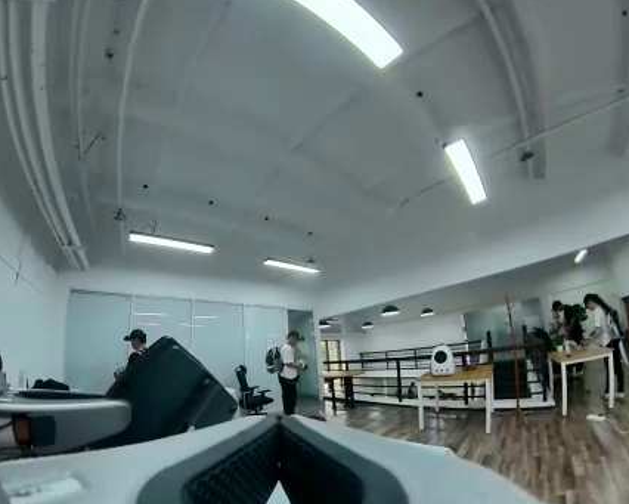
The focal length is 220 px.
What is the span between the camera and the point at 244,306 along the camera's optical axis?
4162mm

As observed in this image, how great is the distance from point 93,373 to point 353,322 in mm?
6072

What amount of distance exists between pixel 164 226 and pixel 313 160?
8.786ft

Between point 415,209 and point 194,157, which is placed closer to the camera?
point 194,157

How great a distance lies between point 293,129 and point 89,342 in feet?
13.399

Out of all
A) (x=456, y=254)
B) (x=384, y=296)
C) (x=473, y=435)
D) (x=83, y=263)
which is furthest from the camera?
(x=384, y=296)

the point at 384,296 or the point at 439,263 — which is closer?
the point at 439,263

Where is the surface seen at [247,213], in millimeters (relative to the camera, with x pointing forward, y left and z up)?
(3784, 1136, 688)

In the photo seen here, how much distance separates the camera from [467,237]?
363.9 cm

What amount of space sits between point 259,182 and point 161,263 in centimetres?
219.9

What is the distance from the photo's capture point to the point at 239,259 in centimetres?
449.7

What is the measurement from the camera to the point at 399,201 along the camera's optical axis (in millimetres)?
3878

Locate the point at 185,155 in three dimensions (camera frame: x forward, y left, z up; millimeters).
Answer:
(2542, 1572, 1290)

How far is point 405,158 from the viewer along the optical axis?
305.4cm

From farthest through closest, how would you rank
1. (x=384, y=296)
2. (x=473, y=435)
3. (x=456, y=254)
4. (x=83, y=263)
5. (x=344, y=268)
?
(x=344, y=268)
(x=384, y=296)
(x=456, y=254)
(x=83, y=263)
(x=473, y=435)

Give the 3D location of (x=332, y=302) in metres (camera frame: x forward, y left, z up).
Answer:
(5.330, -0.465, -1.203)

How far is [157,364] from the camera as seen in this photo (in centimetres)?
13.7

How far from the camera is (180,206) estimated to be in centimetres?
316.4

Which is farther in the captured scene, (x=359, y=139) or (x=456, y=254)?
(x=456, y=254)

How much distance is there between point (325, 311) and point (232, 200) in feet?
11.246

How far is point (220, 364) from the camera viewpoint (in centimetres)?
337.4

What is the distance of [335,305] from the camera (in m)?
5.255

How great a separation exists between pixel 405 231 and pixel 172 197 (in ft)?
13.866
